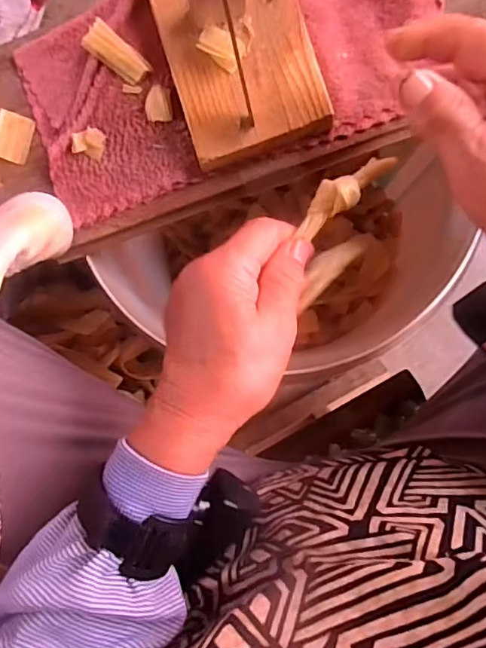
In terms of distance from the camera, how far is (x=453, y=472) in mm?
329

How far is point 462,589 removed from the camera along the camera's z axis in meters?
0.22

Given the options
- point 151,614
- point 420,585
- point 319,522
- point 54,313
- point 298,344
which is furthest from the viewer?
point 54,313

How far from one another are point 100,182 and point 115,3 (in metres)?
0.12

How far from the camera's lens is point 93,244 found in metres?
0.38

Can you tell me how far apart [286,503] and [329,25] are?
312 mm

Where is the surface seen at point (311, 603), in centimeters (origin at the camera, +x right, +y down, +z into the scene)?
(3.2, 13.1, 24.6)

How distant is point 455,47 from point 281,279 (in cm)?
13.5

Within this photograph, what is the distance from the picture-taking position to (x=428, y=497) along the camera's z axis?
1.018 ft

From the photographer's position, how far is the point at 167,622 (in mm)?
270

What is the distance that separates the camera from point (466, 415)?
0.39 meters

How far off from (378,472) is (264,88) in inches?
10.02

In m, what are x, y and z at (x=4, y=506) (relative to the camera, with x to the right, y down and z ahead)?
(-0.146, 0.112, 0.312)

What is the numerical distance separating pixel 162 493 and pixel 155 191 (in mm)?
205

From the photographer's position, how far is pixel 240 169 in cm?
35.9

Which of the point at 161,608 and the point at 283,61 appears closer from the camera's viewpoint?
the point at 161,608

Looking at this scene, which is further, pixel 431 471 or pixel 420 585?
pixel 431 471

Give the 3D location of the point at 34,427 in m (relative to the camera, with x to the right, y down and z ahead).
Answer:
(-0.127, 0.063, 0.312)

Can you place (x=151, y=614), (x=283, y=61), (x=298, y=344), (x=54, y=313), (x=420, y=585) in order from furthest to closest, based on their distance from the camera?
(x=54, y=313) → (x=298, y=344) → (x=283, y=61) → (x=151, y=614) → (x=420, y=585)

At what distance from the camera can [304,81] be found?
33.7 centimetres

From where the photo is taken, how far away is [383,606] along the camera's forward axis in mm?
234

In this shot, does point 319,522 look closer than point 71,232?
Yes

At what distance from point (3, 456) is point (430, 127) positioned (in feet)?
0.96
